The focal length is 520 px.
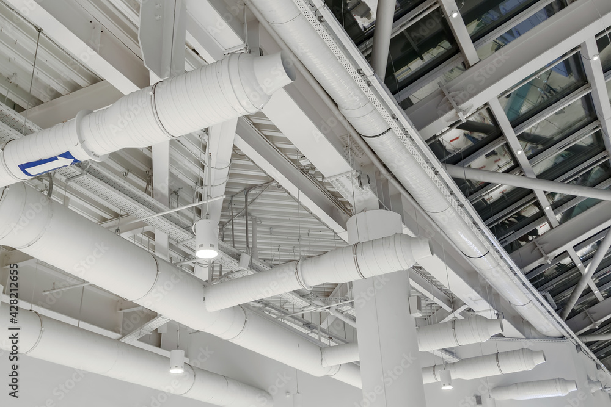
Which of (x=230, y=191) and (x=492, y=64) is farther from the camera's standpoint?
(x=230, y=191)

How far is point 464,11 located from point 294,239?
21.7 ft

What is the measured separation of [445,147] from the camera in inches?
365

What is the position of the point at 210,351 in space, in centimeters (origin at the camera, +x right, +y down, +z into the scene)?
(-281, 439, 1552)

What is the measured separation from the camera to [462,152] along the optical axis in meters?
9.62

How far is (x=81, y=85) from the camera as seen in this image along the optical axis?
7.00 metres

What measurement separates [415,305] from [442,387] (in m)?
5.84

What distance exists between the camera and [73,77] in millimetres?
6855

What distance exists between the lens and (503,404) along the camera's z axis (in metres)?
16.4

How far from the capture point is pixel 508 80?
23.4 ft

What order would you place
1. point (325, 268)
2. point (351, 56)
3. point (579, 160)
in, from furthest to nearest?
point (579, 160), point (325, 268), point (351, 56)

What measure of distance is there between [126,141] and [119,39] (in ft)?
8.13

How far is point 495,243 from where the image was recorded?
9.32 metres

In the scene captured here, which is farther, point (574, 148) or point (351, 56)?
point (574, 148)

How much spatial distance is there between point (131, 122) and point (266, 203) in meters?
7.10

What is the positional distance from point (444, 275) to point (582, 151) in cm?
369

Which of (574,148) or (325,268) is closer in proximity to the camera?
(325,268)

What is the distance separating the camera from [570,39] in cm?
683

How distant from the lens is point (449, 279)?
10.9 meters

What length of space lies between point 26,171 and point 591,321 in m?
18.6

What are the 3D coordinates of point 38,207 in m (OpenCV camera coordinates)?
(-2.83, 0.04, 5.55)

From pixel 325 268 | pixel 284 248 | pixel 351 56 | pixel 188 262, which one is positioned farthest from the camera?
pixel 284 248

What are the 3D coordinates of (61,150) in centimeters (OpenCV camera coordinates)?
(-194, -42, 418)
